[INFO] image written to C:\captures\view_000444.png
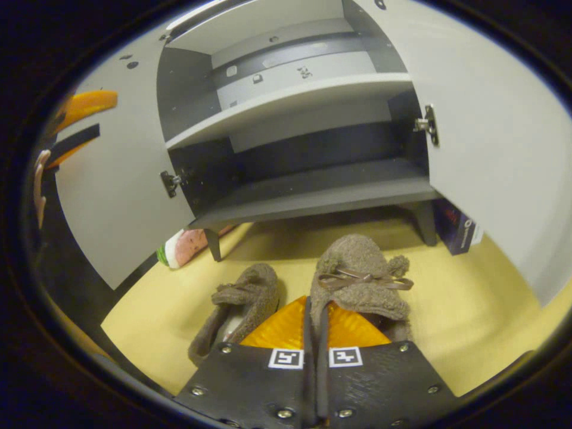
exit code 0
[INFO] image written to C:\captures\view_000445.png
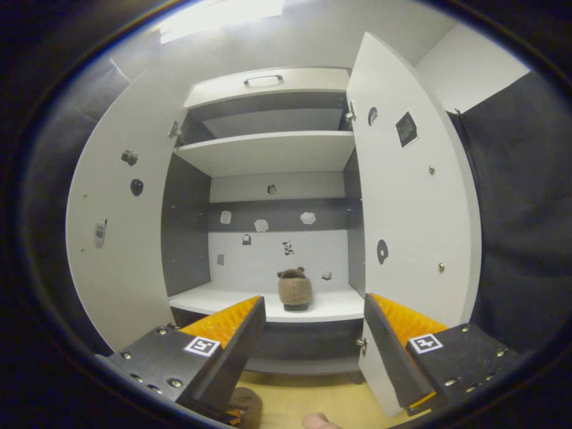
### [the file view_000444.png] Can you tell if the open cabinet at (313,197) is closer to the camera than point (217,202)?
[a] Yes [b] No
[a]

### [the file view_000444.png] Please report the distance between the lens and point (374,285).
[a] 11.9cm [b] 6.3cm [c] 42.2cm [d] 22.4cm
[a]

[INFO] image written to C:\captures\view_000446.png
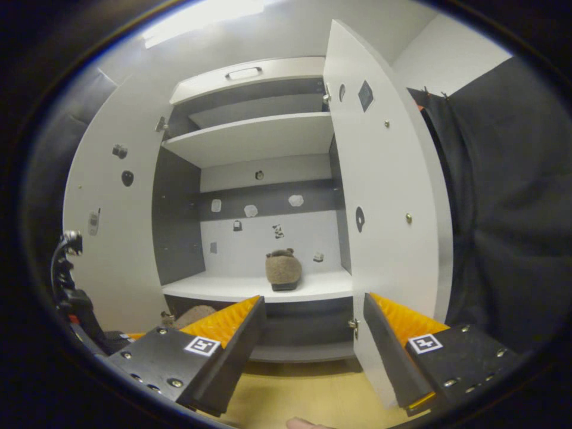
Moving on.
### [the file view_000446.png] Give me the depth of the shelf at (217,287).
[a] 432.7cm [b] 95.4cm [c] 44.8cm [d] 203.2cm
[c]

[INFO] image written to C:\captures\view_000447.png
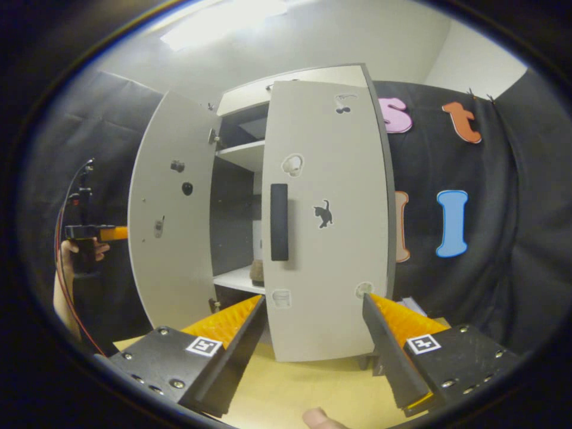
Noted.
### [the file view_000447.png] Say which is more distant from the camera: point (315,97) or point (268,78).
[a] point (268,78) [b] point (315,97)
[a]

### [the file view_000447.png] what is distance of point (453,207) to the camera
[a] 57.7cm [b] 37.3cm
[a]

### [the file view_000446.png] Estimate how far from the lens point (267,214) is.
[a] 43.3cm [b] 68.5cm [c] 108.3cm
[b]

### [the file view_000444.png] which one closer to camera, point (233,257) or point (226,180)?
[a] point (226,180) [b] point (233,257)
[b]

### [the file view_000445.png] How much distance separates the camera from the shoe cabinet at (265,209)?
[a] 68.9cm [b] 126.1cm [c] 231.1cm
[a]

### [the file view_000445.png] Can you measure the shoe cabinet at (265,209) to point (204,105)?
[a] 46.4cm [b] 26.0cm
[a]

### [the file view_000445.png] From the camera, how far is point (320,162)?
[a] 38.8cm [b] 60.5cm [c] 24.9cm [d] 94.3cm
[b]

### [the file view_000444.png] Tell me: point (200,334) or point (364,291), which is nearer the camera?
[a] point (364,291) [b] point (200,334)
[a]

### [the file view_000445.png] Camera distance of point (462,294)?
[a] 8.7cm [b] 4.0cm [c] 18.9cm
[a]

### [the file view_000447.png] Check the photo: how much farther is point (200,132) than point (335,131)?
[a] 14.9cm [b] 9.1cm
[a]

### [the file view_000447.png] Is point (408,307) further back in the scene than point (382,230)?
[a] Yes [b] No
[a]

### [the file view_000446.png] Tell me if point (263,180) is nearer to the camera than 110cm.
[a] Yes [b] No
[a]

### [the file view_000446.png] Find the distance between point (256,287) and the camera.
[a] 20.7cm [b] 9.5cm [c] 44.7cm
[c]

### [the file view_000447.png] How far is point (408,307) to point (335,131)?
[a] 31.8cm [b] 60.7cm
[b]

